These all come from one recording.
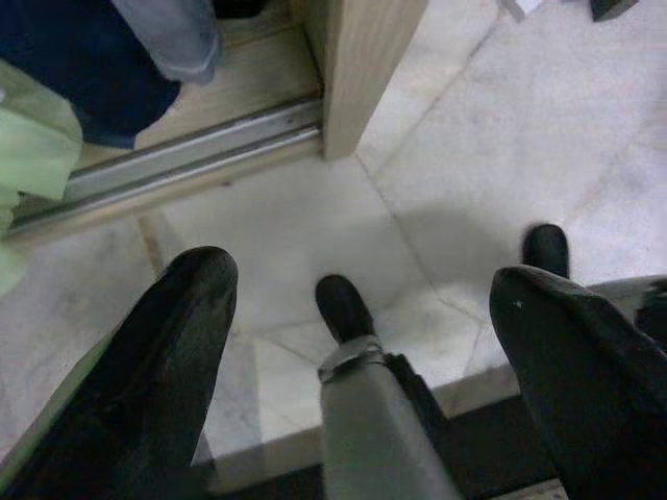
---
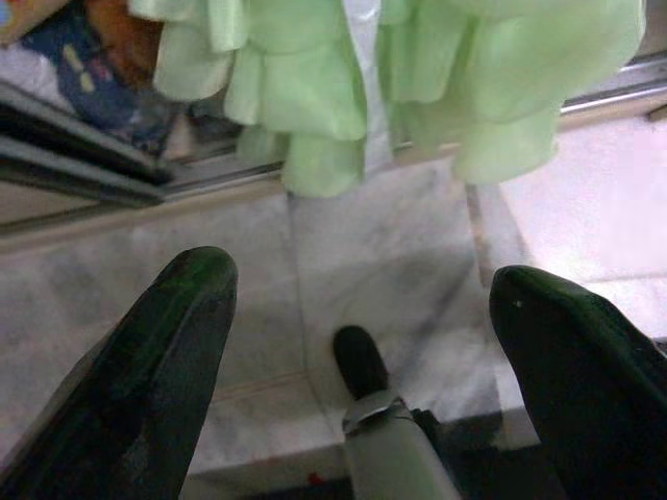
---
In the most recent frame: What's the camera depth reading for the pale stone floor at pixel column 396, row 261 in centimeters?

67.5

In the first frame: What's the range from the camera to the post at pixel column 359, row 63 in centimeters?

24.7

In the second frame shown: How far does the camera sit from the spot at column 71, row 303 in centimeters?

70.2

